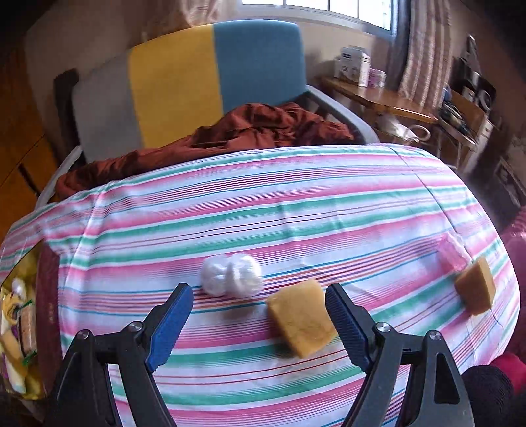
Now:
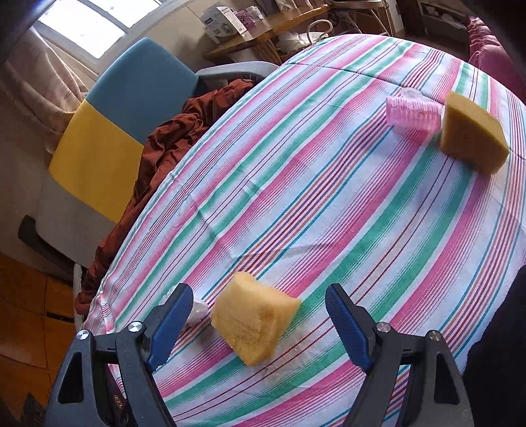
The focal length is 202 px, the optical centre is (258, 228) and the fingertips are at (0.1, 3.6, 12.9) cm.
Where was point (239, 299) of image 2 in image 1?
[316, 300]
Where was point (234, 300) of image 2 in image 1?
[310, 298]
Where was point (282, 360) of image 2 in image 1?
[308, 363]
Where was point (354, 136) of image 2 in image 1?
[415, 241]
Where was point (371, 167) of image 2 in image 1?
[416, 267]
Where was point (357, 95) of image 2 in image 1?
[427, 214]
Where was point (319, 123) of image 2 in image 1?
[398, 214]
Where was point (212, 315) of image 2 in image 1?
[273, 299]
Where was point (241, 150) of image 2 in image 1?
[337, 188]
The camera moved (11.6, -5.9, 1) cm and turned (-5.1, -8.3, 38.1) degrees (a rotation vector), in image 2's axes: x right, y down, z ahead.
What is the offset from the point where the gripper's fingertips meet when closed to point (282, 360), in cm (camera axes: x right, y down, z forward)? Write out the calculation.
Match in image 1: (308, 363)
Lens distortion: too large to triangulate
Depth by eye: about 14.5 cm
Right of the camera: about 2.0 cm
Down from the camera: about 11.2 cm
From the fingertips = (right, down, depth) - fingertips = (2.0, 11.2, 14.5) - (0.1, 3.6, 12.9) = (1.9, 7.6, 1.6) cm
Between the fingers? no
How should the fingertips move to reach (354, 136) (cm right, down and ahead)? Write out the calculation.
Match in image 1: (415, 241)
Lens distortion: too large to triangulate
Depth by eye: about 18.6 cm
Right of the camera: about 10.5 cm
Down from the camera: about -10.1 cm
From the fingertips = (right, down, depth) - fingertips = (10.5, -10.1, 18.6) - (0.1, 3.6, 12.9) = (10.4, -13.7, 5.7) cm
Between the fingers? no
